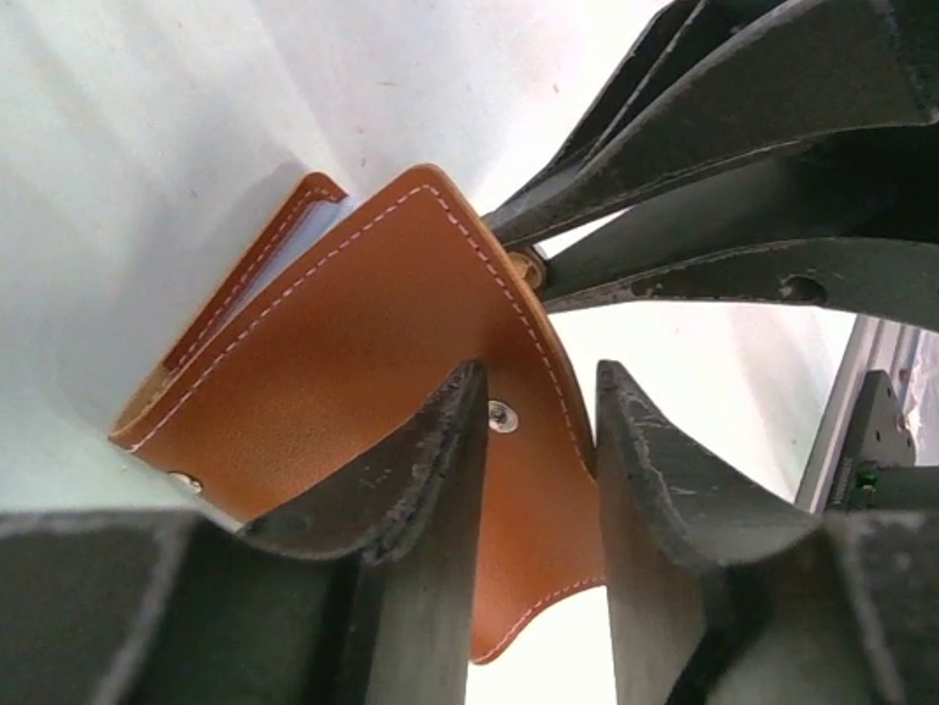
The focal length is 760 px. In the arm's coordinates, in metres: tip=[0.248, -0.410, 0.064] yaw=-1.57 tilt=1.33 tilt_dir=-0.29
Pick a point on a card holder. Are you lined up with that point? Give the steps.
Card holder: at (312, 357)
Going straight down, the gripper lands at: (539, 375)
Offset right in the picture ≈ -0.031 m
Offset up in the picture ≈ 0.003 m
Picture right, in the arm's axes = (cos(yaw), sin(yaw)) = (cos(-1.57), sin(-1.57)) = (0.001, -1.000)
Picture up, in the arm's axes = (-sin(yaw), cos(yaw)) = (1.000, 0.001)
Move = offset right × picture right + offset up × picture up = -0.031 × (0.001, -1.000) + 0.003 × (1.000, 0.001) = (0.003, 0.031) m
Target = tip + move = (0.248, -0.410) + (0.003, 0.031) = (0.251, -0.379) m
Distance to move = √(0.003² + 0.031²) = 0.031 m
Lined up (within 0.02 m)? 0.031 ≥ 0.02, so no
